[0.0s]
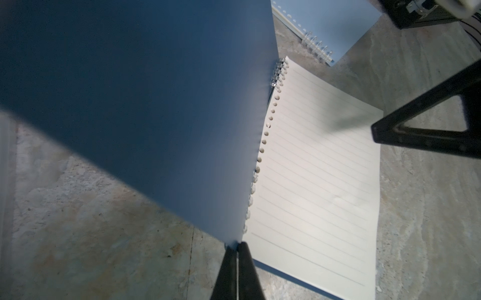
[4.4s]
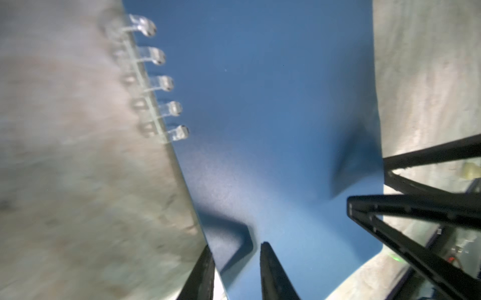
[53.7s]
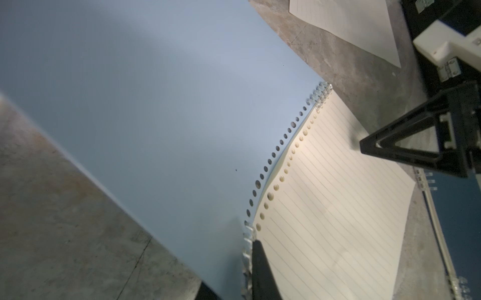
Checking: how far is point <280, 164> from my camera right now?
15.9 centimetres

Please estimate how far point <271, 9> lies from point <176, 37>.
15.1 centimetres

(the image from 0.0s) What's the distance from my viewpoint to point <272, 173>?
16.7 centimetres

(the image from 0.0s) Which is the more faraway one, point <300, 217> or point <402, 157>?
point <402, 157>

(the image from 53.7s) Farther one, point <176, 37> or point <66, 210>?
point <176, 37>

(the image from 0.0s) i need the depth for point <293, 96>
20.0 centimetres

